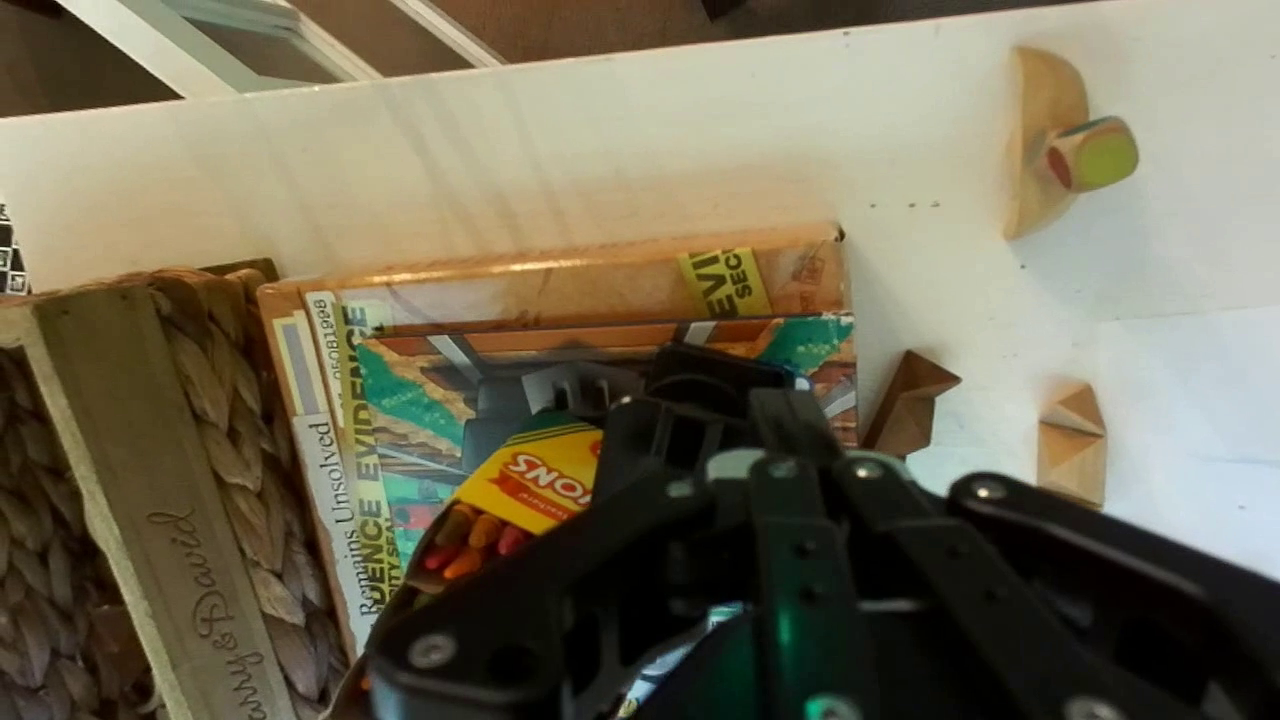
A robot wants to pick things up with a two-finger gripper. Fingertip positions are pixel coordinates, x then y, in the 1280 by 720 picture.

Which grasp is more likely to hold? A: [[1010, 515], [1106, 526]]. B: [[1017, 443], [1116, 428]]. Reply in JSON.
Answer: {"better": "B", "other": "misses"}

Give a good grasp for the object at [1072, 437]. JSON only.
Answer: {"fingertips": [[1019, 435], [1119, 438]]}

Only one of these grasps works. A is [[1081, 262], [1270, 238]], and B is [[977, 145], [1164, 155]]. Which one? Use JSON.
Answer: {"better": "B", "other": "misses"}

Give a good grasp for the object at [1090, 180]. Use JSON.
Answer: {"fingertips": [[996, 157], [1142, 136]]}

